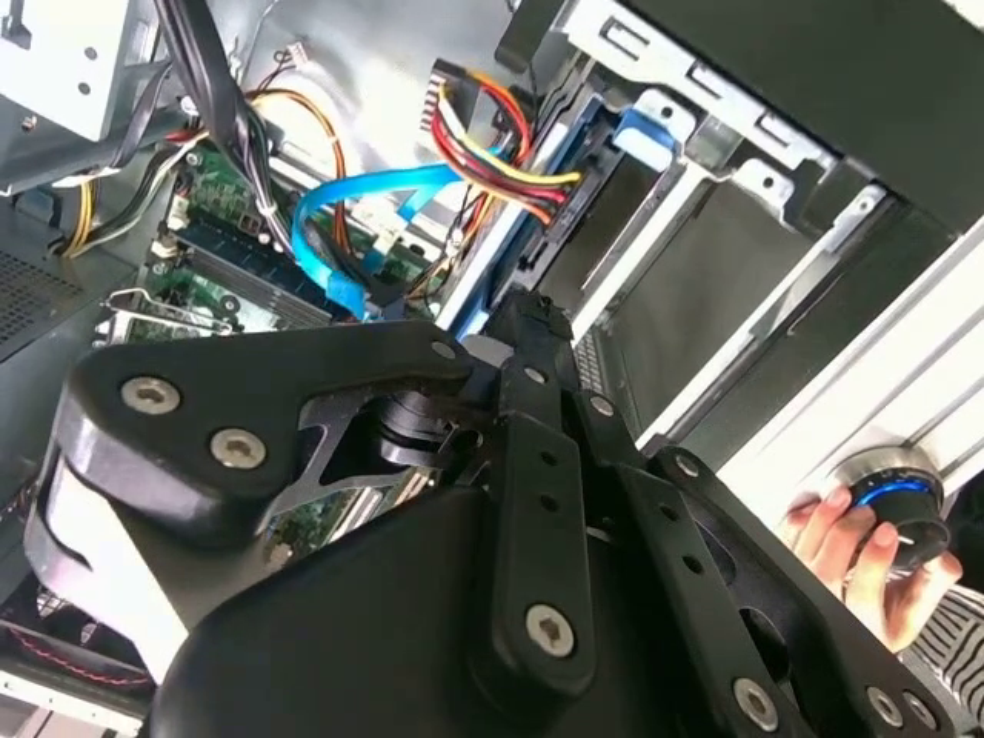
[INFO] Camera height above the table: 13.3 inches
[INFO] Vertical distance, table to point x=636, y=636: 11.3 inches
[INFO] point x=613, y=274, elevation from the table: 6.0 inches
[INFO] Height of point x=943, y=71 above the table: 6.9 inches
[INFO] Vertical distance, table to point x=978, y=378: 0.0 inches
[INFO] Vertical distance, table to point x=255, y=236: 0.6 inches
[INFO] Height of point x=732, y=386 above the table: 6.8 inches
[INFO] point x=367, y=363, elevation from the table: 10.0 inches
